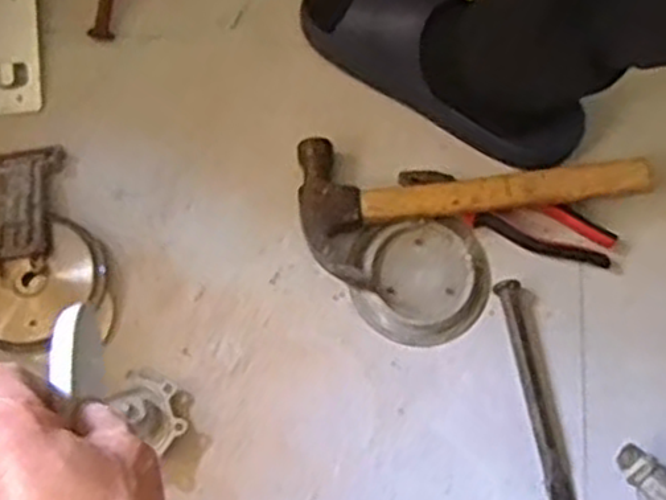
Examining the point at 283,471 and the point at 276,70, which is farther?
the point at 276,70

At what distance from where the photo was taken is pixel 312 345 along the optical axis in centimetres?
81.0

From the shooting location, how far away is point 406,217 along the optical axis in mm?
811

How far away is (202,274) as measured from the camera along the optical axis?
819 millimetres

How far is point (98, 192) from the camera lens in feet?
2.681

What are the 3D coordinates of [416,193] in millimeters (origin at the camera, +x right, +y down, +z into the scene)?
(72, -49, 803)

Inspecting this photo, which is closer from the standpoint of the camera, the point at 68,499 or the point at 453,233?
the point at 68,499

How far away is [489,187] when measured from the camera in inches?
31.61

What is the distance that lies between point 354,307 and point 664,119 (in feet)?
1.018

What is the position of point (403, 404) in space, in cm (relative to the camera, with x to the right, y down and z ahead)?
(5.9, 12.9, 79.6)

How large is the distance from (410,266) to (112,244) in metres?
0.261

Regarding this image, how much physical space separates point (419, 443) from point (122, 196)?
0.333 m

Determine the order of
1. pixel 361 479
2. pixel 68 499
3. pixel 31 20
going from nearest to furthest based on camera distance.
1. pixel 68 499
2. pixel 361 479
3. pixel 31 20

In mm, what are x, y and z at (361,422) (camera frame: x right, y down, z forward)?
(24, 144, 793)

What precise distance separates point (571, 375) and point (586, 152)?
19.3 cm

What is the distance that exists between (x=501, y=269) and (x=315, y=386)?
191 millimetres

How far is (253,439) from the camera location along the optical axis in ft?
2.584

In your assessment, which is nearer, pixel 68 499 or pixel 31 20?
pixel 68 499

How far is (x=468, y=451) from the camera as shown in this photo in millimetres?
790

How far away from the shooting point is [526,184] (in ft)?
2.629

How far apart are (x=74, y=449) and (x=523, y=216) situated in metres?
0.559

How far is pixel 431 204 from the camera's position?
0.802 m

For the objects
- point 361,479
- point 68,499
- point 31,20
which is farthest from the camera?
point 31,20
